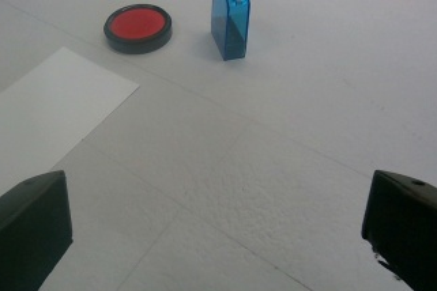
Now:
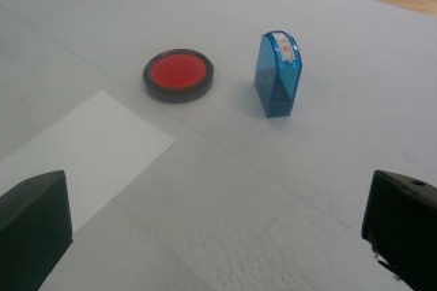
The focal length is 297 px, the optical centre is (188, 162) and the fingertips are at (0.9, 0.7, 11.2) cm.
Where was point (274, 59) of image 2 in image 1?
[226, 4]
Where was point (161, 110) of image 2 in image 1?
[123, 61]
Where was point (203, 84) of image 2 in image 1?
[163, 34]
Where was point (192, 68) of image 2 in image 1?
[151, 20]
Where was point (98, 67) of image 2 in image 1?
[58, 26]
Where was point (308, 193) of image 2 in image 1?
[263, 119]
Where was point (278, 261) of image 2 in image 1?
[239, 176]
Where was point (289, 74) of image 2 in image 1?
[239, 12]
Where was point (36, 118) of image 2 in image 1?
out of view
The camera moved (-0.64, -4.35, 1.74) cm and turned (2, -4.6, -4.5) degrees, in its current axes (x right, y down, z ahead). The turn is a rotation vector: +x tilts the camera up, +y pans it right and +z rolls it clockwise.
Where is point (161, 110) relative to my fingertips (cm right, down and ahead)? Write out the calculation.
In image 1: (123, 61)
Lens distortion: small
With the camera's turn undone = (123, 61) rotated by (-2, 4.6, 4.5) degrees = (156, 70)
Disparity in y = 70 - 110 = -40 px
Pixels from centre = 70 - 162 = -92 px
Depth = (focal length * move down - pixels from centre * move ahead) / disparity = (297 * (-4.35) - (-92) * 1.74) / (-40) = (-1291.95 - (-160.08)) / (-40) = -1131.87 / (-40) = 28.3 cm
Right of the camera = (x - centre x) * depth / focal length = (161 - 188) * 28.3 / 297 = -2.6 cm
Down from the camera = (y - centre y) * depth / focal length = (110 - 162) * 28.3 / 297 = -5.0 cm
Offset = (right, down, depth) - fingertips = (-2.6, -5.0, 28.3) - (0.9, 0.7, 11.2) = (-3.5, -5.7, 17.1) cm
Would closing now pinch that exact spot? no
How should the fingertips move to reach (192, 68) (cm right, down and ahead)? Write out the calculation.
In image 1: (151, 20)
Lens distortion: small
With the camera's turn undone = (151, 20) rotated by (-2, 4.6, 4.5) degrees = (186, 32)
Disparity in y = 32 - 68 = -36 px
Pixels from centre = 32 - 162 = -130 px
Depth = (focal length * move down - pixels from centre * move ahead) / disparity = (297 * (-4.35) - (-130) * 1.74) / (-36) = (-1291.95 - (-226.2)) / (-36) = -1065.75 / (-36) = 29.6 cm
Right of the camera = (x - centre x) * depth / focal length = (192 - 188) * 29.6 / 297 = 0.4 cm
Down from the camera = (y - centre y) * depth / focal length = (68 - 162) * 29.6 / 297 = -9.4 cm
Offset = (right, down, depth) - fingertips = (0.4, -9.4, 29.6) - (0.9, 0.7, 11.2) = (-0.5, -10.1, 18.4) cm
Would closing now pinch that exact spot? no
